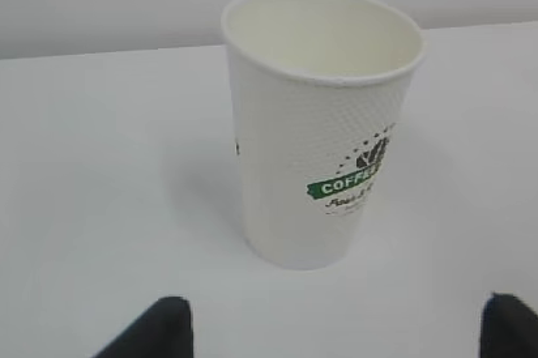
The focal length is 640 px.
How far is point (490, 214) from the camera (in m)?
0.37
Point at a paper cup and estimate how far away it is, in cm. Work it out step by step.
Pixel: (323, 132)
Edge pixels: (236, 135), (398, 116)
Span in pixels = sqrt((398 - 236)**2 + (135 - 116)**2) = 163 px
Physical span ~ 7.1 cm
Depth = focal length * physical span / span in pixels = 640 * 7.1 / 163 = 27.9 cm
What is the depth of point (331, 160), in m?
0.27
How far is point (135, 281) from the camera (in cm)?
29.8
